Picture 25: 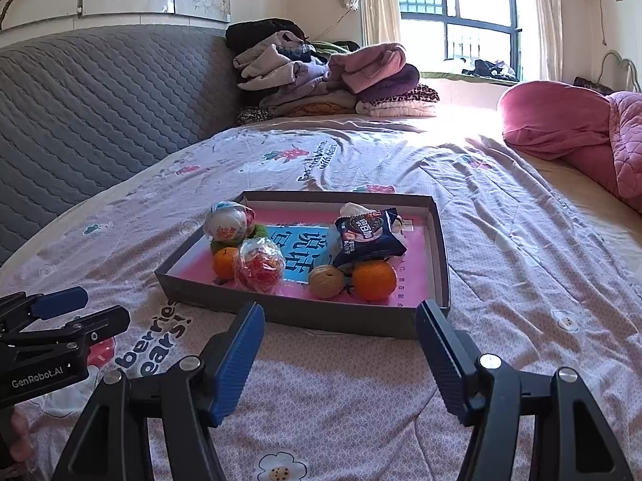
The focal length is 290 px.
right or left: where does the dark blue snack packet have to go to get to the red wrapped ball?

left

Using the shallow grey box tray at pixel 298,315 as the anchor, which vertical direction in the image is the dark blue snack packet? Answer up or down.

up

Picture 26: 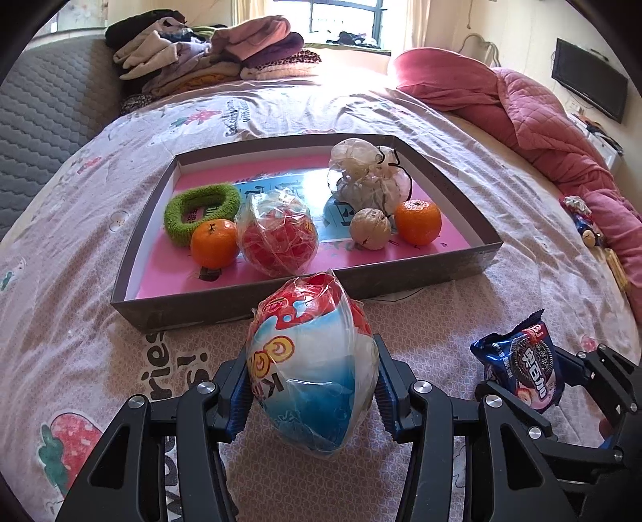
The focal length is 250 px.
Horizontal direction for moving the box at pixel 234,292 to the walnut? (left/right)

right

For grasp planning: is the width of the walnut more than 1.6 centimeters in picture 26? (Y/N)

Y

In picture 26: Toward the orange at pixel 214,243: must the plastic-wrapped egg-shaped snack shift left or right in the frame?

left

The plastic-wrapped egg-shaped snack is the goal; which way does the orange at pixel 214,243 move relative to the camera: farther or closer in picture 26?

closer

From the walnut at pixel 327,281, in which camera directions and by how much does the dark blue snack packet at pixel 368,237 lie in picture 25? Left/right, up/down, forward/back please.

right by 3.9 centimeters, up by 4.0 centimeters, forward by 1.2 centimeters

